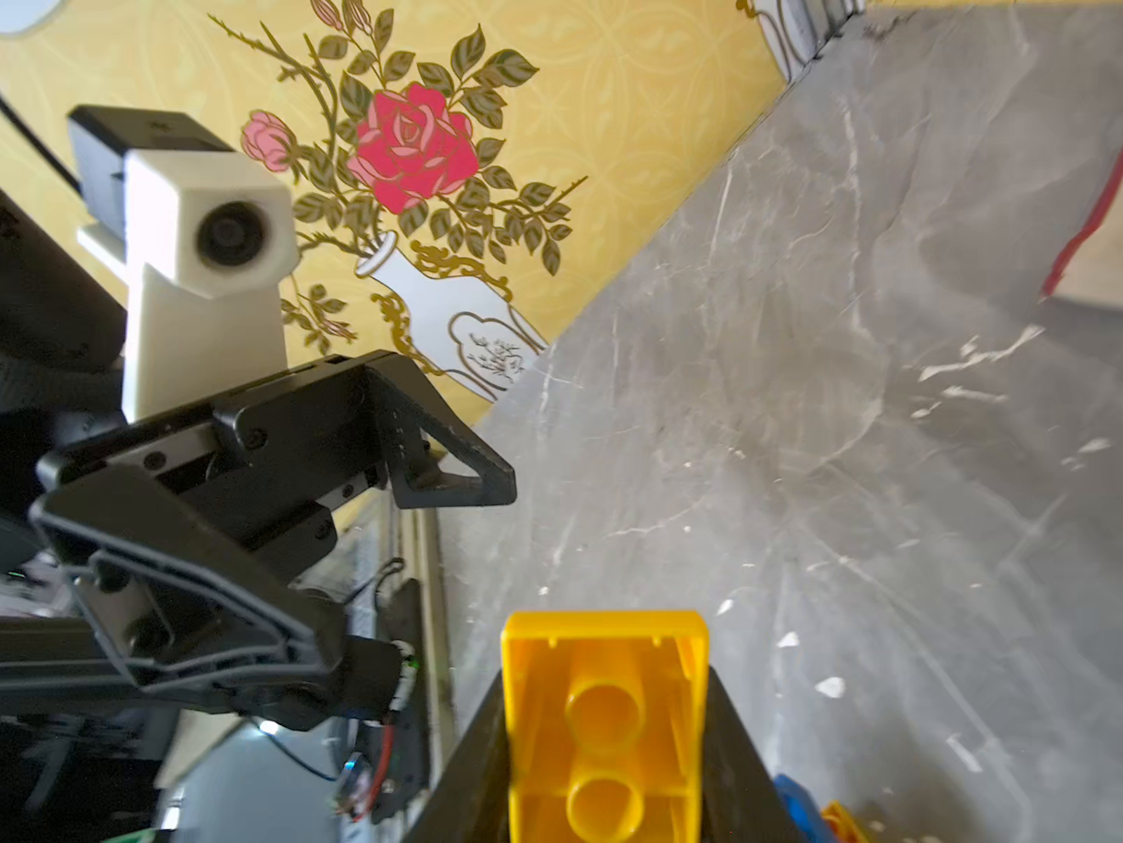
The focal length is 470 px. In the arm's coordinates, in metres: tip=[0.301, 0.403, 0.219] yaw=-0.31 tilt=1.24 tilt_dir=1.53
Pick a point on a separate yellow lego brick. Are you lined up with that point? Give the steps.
Separate yellow lego brick: pixel (641, 727)
Where the gripper would land if it went straight down: (871, 783)
Offset right in the picture ≈ 0.017 m, after correcting for the viewing angle (in raw pixels, the point is left of the landing spot)
Offset up in the picture ≈ -0.008 m, after correcting for the viewing angle (in raw pixels, the point is above the landing spot)
Picture right, in the arm's axes = (cos(yaw), sin(yaw)) = (cos(-0.31), sin(-0.31)) = (0.952, -0.305)
Picture up, in the arm's axes = (-sin(yaw), cos(yaw)) = (0.305, 0.952)
Move = offset right × picture right + offset up × picture up = 0.017 × (0.952, -0.305) + (-0.008) × (0.305, 0.952) = (0.014, -0.013) m
New position = tip + move = (0.301, 0.403) + (0.014, -0.013) = (0.315, 0.390) m
Distance to move = √(0.014² + (-0.013)²) = 0.019 m
Lined up (within 0.02 m)? 0.019 < 0.02, so yes
